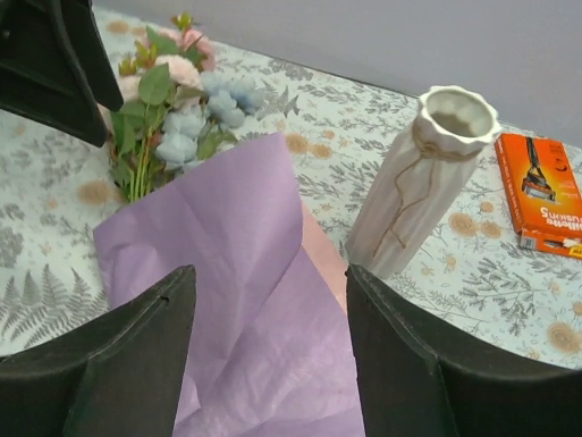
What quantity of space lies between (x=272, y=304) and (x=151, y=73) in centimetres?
31.0

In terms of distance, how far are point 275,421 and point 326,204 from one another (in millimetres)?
282

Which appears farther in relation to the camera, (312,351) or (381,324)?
(312,351)

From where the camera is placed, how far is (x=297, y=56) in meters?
0.780

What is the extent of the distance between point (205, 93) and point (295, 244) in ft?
1.024

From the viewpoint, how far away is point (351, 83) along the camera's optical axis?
2.481ft

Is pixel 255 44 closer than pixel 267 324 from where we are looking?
No

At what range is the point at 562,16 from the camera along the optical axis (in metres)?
0.624

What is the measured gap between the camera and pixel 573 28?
632 millimetres

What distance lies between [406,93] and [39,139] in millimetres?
587

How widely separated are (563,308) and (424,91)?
0.405m

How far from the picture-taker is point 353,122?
2.316 feet

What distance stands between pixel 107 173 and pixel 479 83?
1.944 ft

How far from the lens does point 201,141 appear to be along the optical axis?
23.46 inches

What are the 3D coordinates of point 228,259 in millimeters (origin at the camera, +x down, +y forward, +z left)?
(35, 383, 54)

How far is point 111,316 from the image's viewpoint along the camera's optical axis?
0.317 ft

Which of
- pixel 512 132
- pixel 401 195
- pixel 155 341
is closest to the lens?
pixel 155 341

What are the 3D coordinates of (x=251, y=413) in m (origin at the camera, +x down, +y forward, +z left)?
(0.196, 0.445, 0.040)

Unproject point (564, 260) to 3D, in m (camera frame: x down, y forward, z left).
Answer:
(0.057, 0.615, -0.371)

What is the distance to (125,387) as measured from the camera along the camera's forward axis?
8.0cm

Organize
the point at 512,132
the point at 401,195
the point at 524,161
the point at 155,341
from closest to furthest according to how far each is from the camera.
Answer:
the point at 155,341
the point at 401,195
the point at 524,161
the point at 512,132

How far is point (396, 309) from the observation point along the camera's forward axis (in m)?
0.104

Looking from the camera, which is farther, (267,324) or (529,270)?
(529,270)
